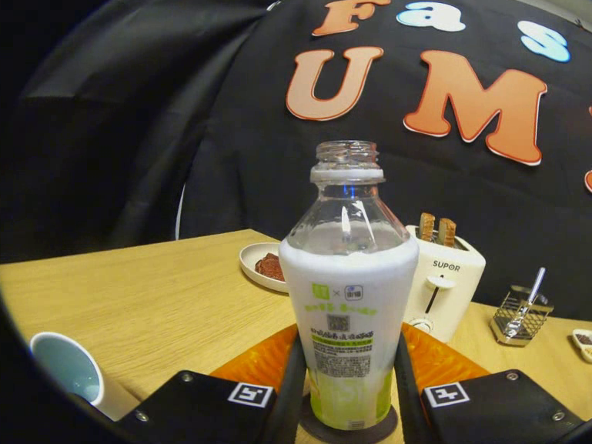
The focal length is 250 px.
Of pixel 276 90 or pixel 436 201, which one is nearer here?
pixel 436 201

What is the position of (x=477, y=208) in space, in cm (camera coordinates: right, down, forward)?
(37.7, -3.5, 43.0)

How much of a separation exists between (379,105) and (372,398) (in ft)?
2.120

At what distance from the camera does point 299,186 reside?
27.47 inches

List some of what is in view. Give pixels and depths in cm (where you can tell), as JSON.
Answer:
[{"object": "dark round coaster", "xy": [350, 435]}, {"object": "wooden table", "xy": [161, 298], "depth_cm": 28.0}, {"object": "white cup", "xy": [68, 371]}, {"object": "wire holder", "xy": [521, 315]}, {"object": "uncapped clear bottle", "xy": [348, 298]}, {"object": "white toaster", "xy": [446, 286]}]

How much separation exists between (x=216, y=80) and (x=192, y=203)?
62.9 cm

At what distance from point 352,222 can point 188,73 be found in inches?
44.77

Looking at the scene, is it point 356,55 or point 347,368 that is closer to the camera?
point 347,368

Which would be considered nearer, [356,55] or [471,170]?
[471,170]

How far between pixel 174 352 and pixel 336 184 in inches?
9.18

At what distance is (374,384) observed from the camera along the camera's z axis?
9.6cm

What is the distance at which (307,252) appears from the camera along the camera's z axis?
0.084m

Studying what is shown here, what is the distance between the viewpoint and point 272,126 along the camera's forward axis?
2.474 ft

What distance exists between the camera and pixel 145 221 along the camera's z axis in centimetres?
93.9

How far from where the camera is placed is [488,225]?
41.9 cm

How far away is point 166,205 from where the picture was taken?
99.1 cm

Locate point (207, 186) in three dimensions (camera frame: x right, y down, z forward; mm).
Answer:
(-359, -158, 960)

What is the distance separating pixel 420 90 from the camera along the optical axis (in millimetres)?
475
